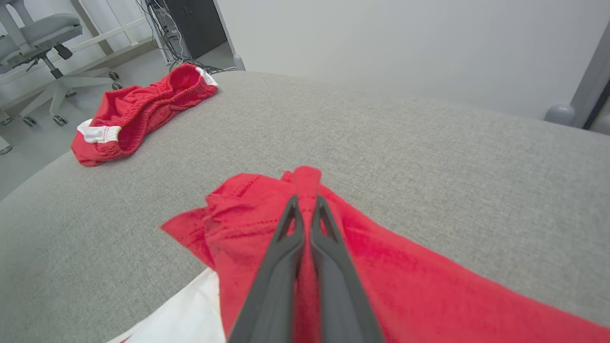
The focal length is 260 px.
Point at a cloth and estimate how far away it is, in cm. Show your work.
Location: (138, 107)
Edge pixels: (75, 155), (195, 66)
Size in pixels = sqrt((195 - 75)**2 + (155 - 66)**2) = 149 px
True size ~ 20.5 cm
Depth = focal length * true size / size in pixels = 260 * 20.5 / 149 = 35.8 cm
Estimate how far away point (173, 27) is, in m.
1.742
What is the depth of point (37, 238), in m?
0.250
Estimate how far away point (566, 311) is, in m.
0.114
